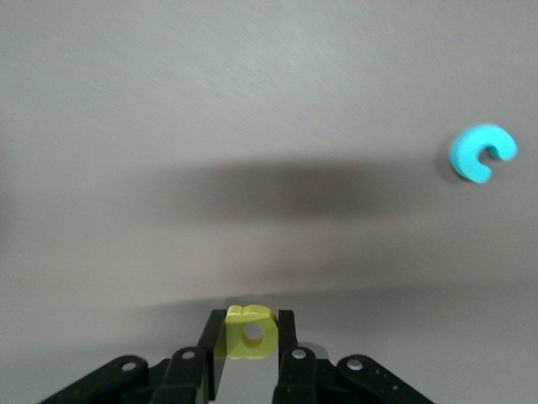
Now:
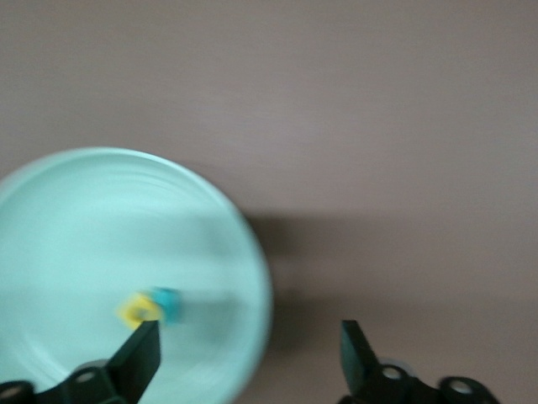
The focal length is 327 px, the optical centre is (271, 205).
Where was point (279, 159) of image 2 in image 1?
out of view
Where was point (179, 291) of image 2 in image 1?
out of view
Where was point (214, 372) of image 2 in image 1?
out of view
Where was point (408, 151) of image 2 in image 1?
out of view
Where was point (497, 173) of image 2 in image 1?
out of view
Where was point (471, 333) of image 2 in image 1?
[243, 158]
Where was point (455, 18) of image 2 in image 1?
out of view
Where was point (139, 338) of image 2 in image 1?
on the gripper
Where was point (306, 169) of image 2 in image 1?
out of view
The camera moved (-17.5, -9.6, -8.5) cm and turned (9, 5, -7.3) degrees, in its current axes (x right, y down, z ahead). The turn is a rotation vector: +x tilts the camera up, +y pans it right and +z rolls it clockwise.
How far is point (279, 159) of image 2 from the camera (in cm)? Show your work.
In image 1: out of view, so can't triangulate
Depth ≈ 22.8 cm
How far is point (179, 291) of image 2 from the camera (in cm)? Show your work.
In image 1: out of view, so can't triangulate
Depth ≈ 22.4 cm
